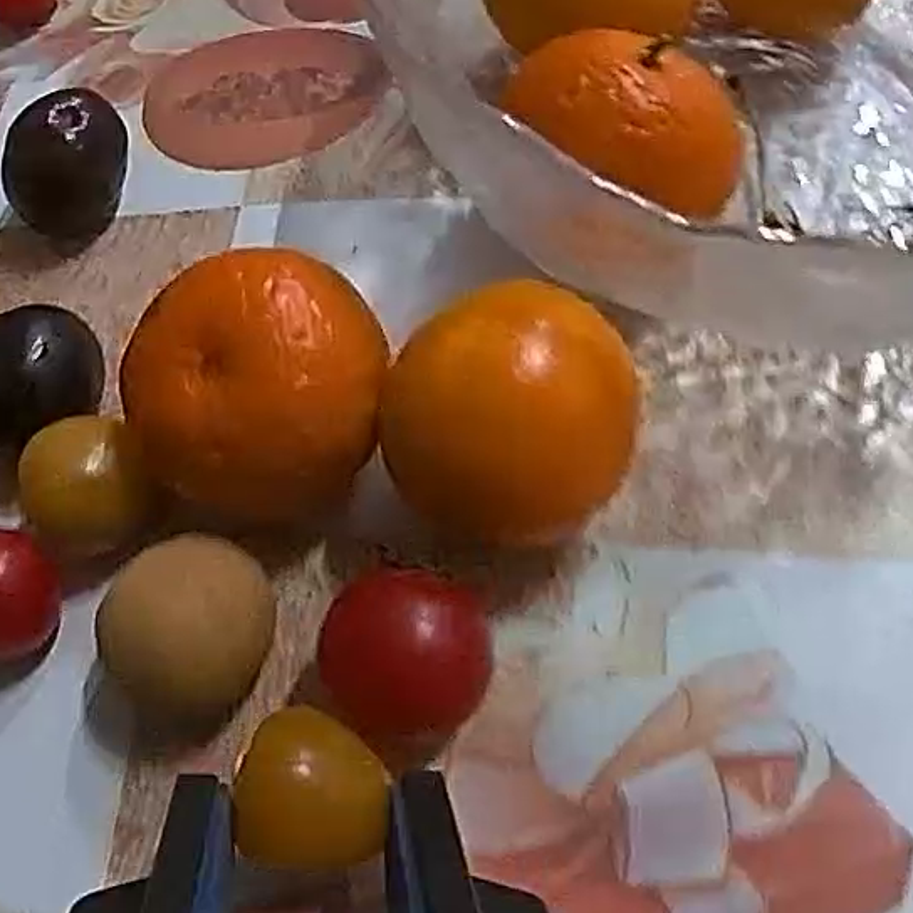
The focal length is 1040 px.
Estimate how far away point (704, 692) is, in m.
0.13
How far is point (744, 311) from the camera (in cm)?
12.1
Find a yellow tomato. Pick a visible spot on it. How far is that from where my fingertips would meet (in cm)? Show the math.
Where the fingertips would meet: at (311, 833), depth ≈ 12.9 cm
Yellow tomato: at (309, 787), depth ≈ 11.9 cm
Forward = object depth − fingertip depth = 11.9 − 12.9 = -1.0 cm
Right of the fingertips ≈ 0.0 cm
Down from the fingertips ≈ -0.9 cm
Total distance = √(forward² + right² + down²) = √((-1.0)² + 0.0² + (-0.9)²) = 1.3 cm
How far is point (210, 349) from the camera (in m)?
0.13
